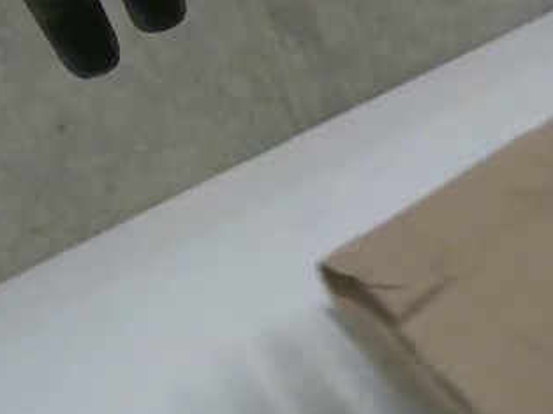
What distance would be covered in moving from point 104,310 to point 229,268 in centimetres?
9.3

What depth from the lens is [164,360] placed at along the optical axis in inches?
14.76

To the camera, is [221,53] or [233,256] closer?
[233,256]

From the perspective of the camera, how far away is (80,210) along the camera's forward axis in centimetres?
67.6

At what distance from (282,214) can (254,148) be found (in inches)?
7.92

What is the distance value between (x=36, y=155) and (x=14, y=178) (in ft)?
0.09

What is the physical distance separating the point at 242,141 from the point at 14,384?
341 mm

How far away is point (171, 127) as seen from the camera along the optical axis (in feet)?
2.23

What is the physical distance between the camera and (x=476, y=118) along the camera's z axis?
528mm

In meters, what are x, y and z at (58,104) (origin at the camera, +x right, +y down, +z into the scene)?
(-0.193, -0.091, 0.651)

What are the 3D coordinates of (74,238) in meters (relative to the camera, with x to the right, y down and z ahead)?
(-0.188, 0.031, 0.678)

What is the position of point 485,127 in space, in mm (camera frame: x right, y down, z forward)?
(156, -59, 503)

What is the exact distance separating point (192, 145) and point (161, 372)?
357 millimetres

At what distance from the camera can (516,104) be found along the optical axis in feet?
1.70

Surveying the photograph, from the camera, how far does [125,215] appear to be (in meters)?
0.69

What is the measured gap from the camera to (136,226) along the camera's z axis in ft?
2.14

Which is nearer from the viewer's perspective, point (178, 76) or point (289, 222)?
point (289, 222)

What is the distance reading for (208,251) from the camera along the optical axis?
50.9cm

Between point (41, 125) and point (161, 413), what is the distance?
399mm

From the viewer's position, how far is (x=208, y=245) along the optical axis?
52.1cm

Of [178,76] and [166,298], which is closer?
[166,298]
